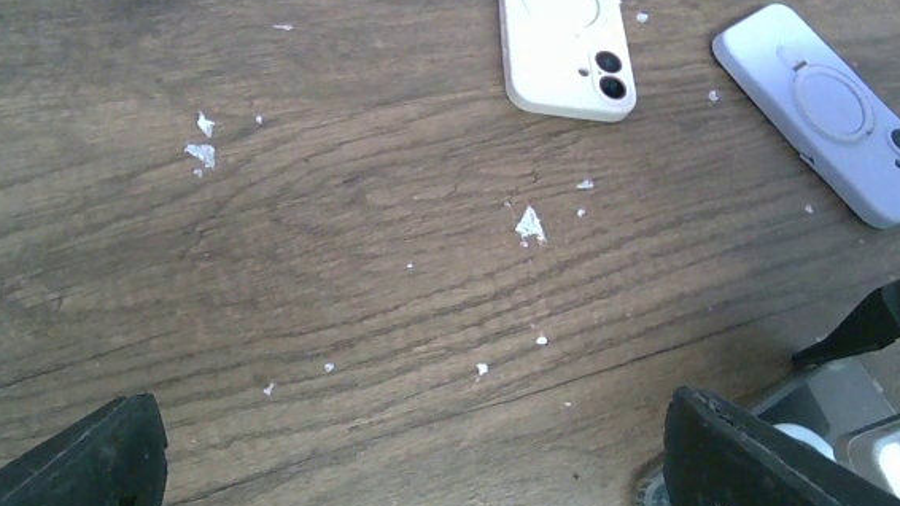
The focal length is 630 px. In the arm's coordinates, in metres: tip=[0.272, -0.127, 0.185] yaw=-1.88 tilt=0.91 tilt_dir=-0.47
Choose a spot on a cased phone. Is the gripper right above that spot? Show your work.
Cased phone: pixel (846, 134)
Going straight down, the gripper lands at: (326, 479)
Gap right in the picture: about 0.302 m
Gap up in the picture: about 0.189 m
Picture right, in the arm's axes = (cos(yaw), sin(yaw)) = (cos(-1.88), sin(-1.88)) = (-0.304, -0.953)
Picture up, in the arm's axes = (-sin(yaw), cos(yaw)) = (0.953, -0.304)
Move = gap right * picture right + gap up * picture up = 0.302 * (-0.304, -0.953) + 0.189 * (0.953, -0.304) = (0.088, -0.345) m
Goal = tip + move = (0.272, -0.127) + (0.088, -0.345) = (0.360, -0.472) m
Distance to move = sqrt(0.088^2 + (-0.345)^2) = 0.356 m
Lined up (within 0.02 m)? 0.356 >= 0.02, so no
